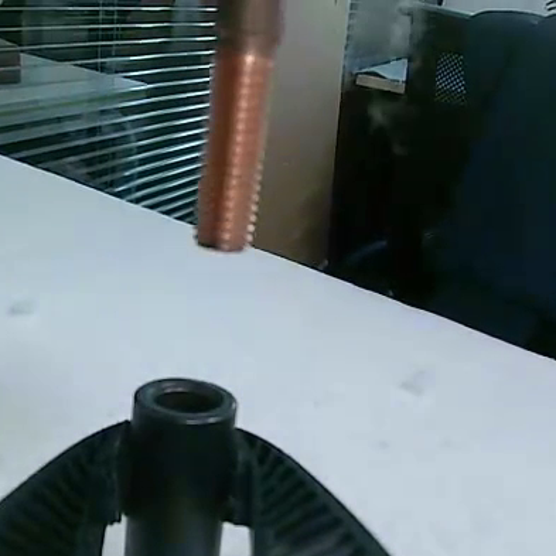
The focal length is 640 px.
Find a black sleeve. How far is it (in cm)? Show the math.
Location: (177, 483)
Endpoints: (119, 478), (233, 492)
Size in pixels = √((233 − 119)² + (492 − 478)²) = 115 px
Real size ≈ 2.2 cm
Depth = focal length × real size ÷ size in pixels = 640 × 2.2 ÷ 115 = 12.2 cm
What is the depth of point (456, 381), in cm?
37.9
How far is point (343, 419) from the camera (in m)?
0.340
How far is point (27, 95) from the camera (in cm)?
83.2
